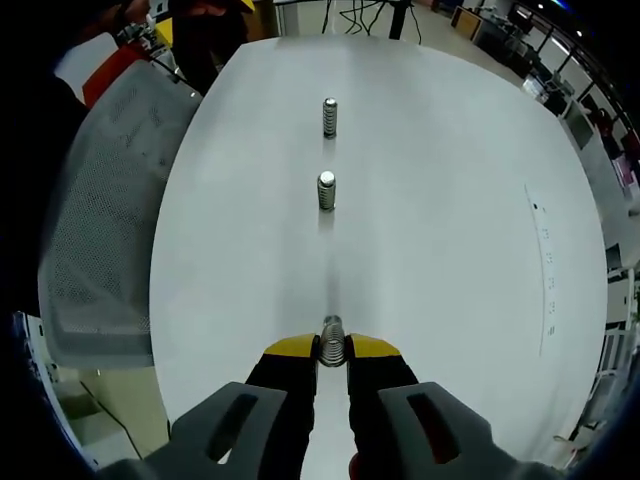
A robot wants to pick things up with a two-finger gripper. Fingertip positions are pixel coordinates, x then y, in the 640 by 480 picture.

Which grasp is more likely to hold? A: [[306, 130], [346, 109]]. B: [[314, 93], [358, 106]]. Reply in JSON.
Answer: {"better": "A", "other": "misses"}

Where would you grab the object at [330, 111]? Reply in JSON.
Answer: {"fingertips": [[313, 120], [346, 121]]}

